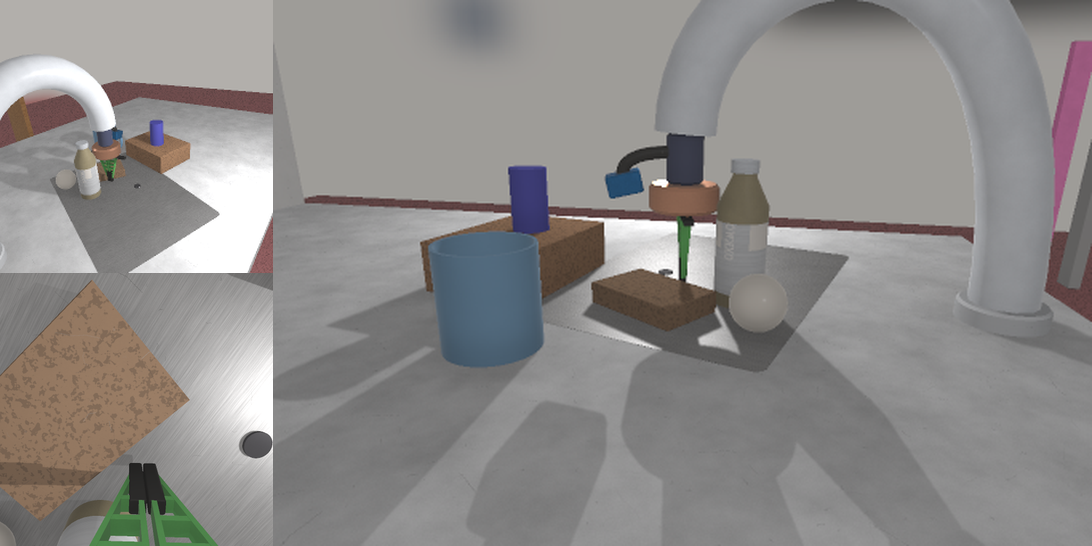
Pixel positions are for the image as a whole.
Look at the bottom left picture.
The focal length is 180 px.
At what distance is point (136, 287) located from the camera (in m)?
0.103

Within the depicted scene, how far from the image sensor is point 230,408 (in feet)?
0.396

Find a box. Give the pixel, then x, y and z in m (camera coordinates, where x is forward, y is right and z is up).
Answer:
[67, 406], at (0.092, -0.036, 0.002)

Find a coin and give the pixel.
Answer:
(257, 444)

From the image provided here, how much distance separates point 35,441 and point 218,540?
157mm

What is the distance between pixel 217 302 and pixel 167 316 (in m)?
0.030

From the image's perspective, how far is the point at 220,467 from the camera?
0.130 m

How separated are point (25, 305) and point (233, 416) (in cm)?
14.7

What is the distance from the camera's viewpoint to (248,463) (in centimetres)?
13.0

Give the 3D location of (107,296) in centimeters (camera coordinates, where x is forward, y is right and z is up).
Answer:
(10.3, -1.7, 6.6)

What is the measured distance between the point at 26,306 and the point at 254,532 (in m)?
0.226

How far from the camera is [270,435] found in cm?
12.6

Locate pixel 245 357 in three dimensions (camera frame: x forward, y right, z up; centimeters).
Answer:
(11.4, 6.8, 3.2)

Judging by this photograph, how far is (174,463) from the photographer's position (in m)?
0.128

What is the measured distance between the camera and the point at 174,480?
0.430 ft

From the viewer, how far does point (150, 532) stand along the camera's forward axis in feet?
0.460
